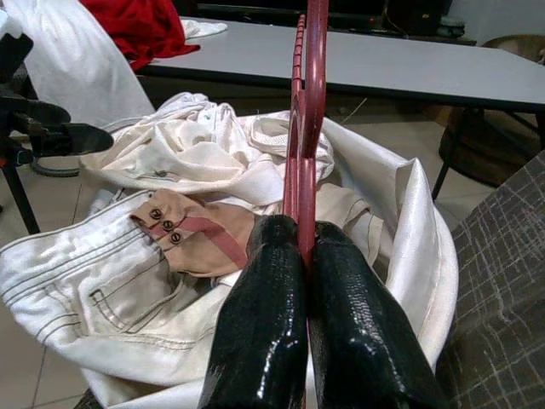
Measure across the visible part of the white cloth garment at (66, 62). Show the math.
Real size ≈ 18.4 cm
Edges: (32, 82), (110, 38)
Size in pixels = √((110 - 32)² + (82 - 38)²) = 90 px
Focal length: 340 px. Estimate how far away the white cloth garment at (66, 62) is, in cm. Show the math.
Depth = focal length · real size / size in pixels = 340 · 18.4 / 90 = 69.5 cm
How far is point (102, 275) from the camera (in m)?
0.256
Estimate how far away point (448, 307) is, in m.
0.243
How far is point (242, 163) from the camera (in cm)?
37.1
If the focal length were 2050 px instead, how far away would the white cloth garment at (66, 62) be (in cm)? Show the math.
Depth = focal length · real size / size in pixels = 2050 · 18.4 / 90 = 419.1 cm
